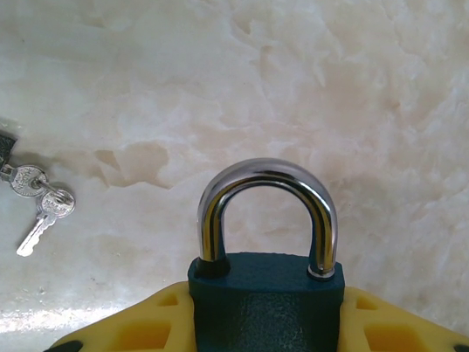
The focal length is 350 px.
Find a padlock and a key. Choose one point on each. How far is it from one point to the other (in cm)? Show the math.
Padlock: pixel (266, 307), depth ≈ 7.5 cm
Key: pixel (57, 203), depth ≈ 18.0 cm
Difference across the image ≈ 11.1 cm
Depth difference = 18.0 - 7.5 = 10.5 cm
Straight-line distance = √(difference across the image² + depth difference²) = √(11.1² + 10.5²) = 15.3 cm
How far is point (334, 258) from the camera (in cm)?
7.9
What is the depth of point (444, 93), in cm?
33.0
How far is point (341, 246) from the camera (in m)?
0.294
